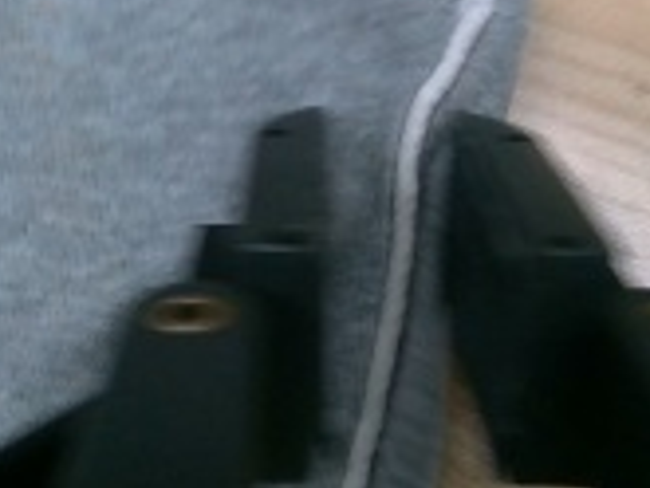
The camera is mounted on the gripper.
> Find the distance between pixel (293, 336) and the camera. (Unit: metres) Number only.
0.077
> distance from camera to pixel (5, 257) in metres? Number only.
0.098
> So is pixel (214, 5) further from the camera than 0.063 metres, would you say?
Yes
> Is pixel (321, 234) further away from the camera than pixel (84, 88)?
No
> Estimate the distance from the camera to pixel (183, 68). (Unit: metres) Number only.
0.105
> Give me the range from the camera to pixel (100, 84). (Unit: metres) Number only.
0.105
> Straight-line distance, pixel (183, 68) to pixel (100, 84) in metres? Number only.
0.010
